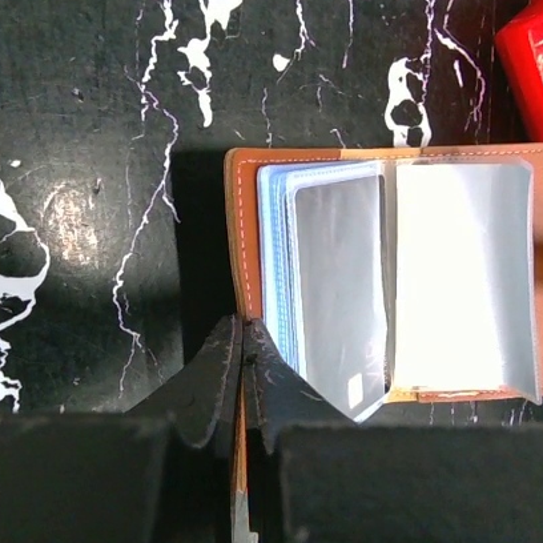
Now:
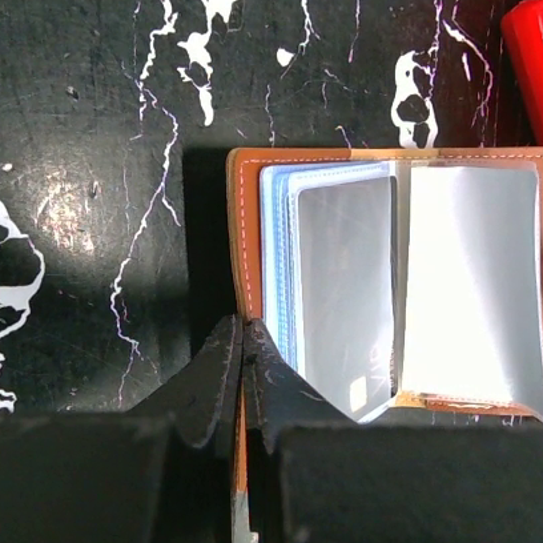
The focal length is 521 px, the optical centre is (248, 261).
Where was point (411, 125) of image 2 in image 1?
[405, 129]
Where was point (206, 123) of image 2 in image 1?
[205, 124]
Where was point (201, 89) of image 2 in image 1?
[201, 92]
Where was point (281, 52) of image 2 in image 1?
[277, 58]
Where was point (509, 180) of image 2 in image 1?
[498, 179]
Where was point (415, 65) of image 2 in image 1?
[408, 72]
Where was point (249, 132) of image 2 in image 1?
[246, 133]
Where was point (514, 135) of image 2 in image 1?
[507, 138]
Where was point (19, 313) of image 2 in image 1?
[25, 303]
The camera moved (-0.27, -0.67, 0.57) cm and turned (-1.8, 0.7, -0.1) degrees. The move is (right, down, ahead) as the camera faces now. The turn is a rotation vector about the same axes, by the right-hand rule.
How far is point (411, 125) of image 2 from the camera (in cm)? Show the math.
Same point in image 1: (405, 129)
Lens distortion: small
Corrected for the turn = (405, 129) rotated by (1.8, -0.7, 0.1) degrees = (400, 112)
Parallax in y = 112 - 125 = -13 px
Pixels from centre = 112 - 261 = -149 px
Depth = (focal length · move down - pixels from centre · move ahead) / parallax = (521 · (-0.67) - (-149) · 0.57) / (-13) = (-349.07 - (-84.93)) / (-13) = -264.14 / (-13) = 20.3 cm
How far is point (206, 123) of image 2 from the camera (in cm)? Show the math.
Same point in image 1: (205, 124)
Lens distortion: small
Corrected for the turn = (205, 124) rotated by (1.8, -0.7, 0.1) degrees = (198, 106)
Parallax in y = 106 - 123 = -17 px
Pixels from centre = 106 - 261 = -155 px
Depth = (focal length · move down - pixels from centre · move ahead) / parallax = (521 · (-0.67) - (-155) · 0.57) / (-17) = (-349.07 - (-88.35)) / (-17) = -260.72 / (-17) = 15.3 cm
